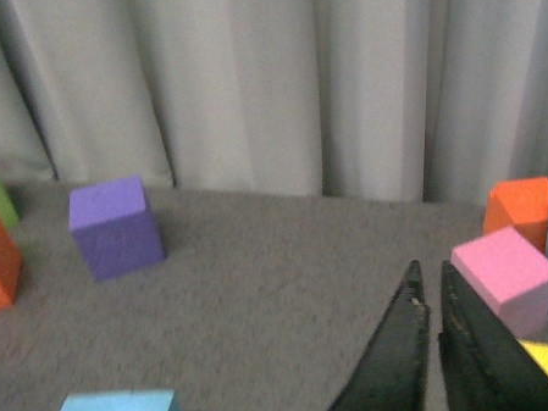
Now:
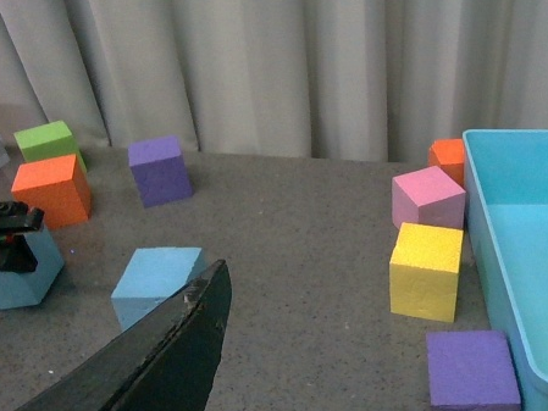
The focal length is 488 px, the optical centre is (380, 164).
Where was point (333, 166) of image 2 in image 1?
[354, 210]
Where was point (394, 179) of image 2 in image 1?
[455, 251]
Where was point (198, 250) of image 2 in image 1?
[169, 395]
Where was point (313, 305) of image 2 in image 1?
out of view
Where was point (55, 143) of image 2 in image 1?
out of view
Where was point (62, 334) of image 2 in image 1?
out of view
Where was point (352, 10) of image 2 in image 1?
[386, 3]
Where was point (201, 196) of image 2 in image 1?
[177, 262]
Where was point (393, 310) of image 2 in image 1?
out of view
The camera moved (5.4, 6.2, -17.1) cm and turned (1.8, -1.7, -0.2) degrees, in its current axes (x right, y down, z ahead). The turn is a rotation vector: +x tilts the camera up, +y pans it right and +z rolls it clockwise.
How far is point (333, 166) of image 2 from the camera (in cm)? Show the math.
In image 1: (354, 210)
Lens distortion: small
Corrected for the turn = (354, 210) rotated by (-1.8, 1.7, 0.2) degrees = (368, 225)
Parallax in y = 225 - 166 = 59 px
Pixels from centre = 225 - 164 = 61 px
Depth = (focal length * move down - pixels from centre * move ahead) / parallax = (488 * 6.2 - 61 * (-17.1)) / 59 = (3025.6 - (-1043.1)) / 59 = 4068.7 / 59 = 69.0 cm
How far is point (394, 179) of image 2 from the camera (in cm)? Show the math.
In image 1: (455, 251)
Lens distortion: small
Corrected for the turn = (455, 251) rotated by (-1.8, 1.7, 0.2) degrees = (470, 268)
Parallax in y = 268 - 179 = 89 px
Pixels from centre = 268 - 164 = 104 px
Depth = (focal length * move down - pixels from centre * move ahead) / parallax = (488 * 6.2 - 104 * (-17.1)) / 89 = (3025.6 - (-1778.4)) / 89 = 4804 / 89 = 54.0 cm
